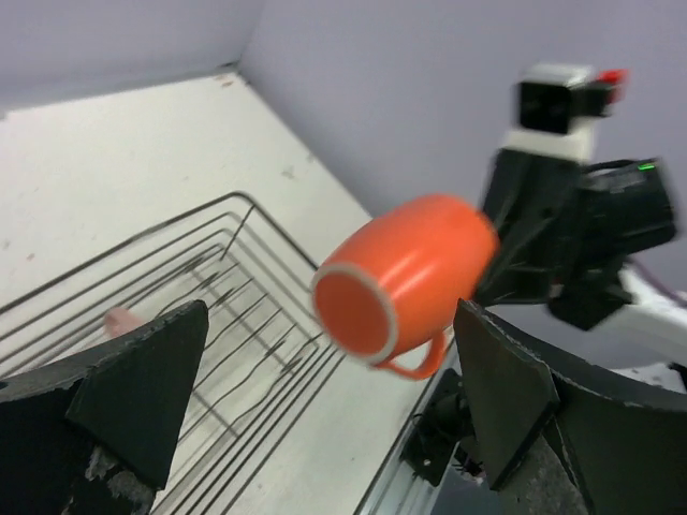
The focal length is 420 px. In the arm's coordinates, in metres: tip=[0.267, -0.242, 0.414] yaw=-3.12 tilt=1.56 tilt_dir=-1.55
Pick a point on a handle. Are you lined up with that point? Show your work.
Handle: at (433, 362)
Going straight down, the gripper lands: below the picture
Error right in the picture: about 0.114 m
Error up in the picture: about 0.050 m
Picture right, in the arm's axes = (cos(yaw), sin(yaw)) = (cos(-3.12), sin(-3.12)) = (-1.000, -0.022)
Picture up, in the arm's axes = (-sin(yaw), cos(yaw)) = (0.022, -1.000)
Move = error right * picture right + error up * picture up = 0.114 * (-1.000, -0.022) + 0.050 * (0.022, -1.000) = (-0.113, -0.053) m
Target = tip + move = (0.267, -0.242) + (-0.113, -0.053) = (0.154, -0.295) m
Length of the move = sqrt((-0.113)^2 + (-0.053)^2) = 0.125 m
Lined up (within 0.02 m)? 0.125 >= 0.02, so no
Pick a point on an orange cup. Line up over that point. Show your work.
Orange cup: at (388, 290)
Going straight down, the gripper lands: below the picture
Error right in the picture: about 0.041 m
Error up in the picture: about 0.043 m
Picture right, in the arm's axes = (cos(yaw), sin(yaw)) = (cos(-3.12), sin(-3.12)) = (-1.000, -0.022)
Picture up, in the arm's axes = (-sin(yaw), cos(yaw)) = (0.022, -1.000)
Move = error right * picture right + error up * picture up = 0.041 * (-1.000, -0.022) + 0.043 * (0.022, -1.000) = (-0.040, -0.044) m
Target = tip + move = (0.267, -0.242) + (-0.040, -0.044) = (0.227, -0.286) m
Length of the move = sqrt((-0.040)^2 + (-0.044)^2) = 0.059 m
Already lined up (within 0.02 m)? 0.059 >= 0.02, so no
